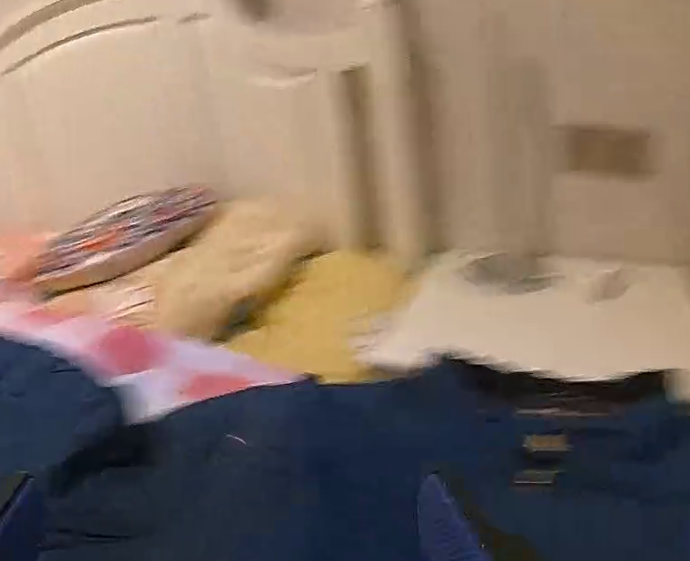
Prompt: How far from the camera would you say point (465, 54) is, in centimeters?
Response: Approx. 96.6 cm

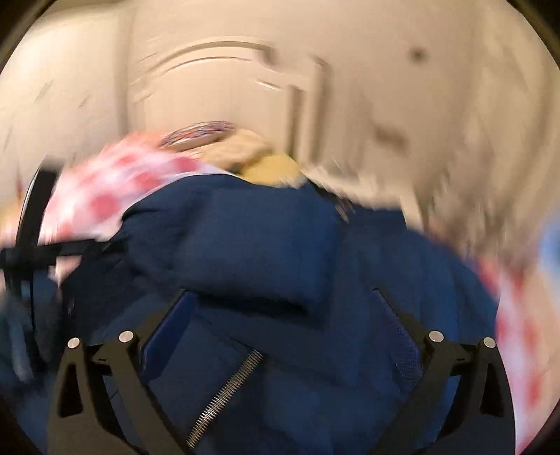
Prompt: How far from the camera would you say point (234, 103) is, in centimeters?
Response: Approx. 102.4 cm

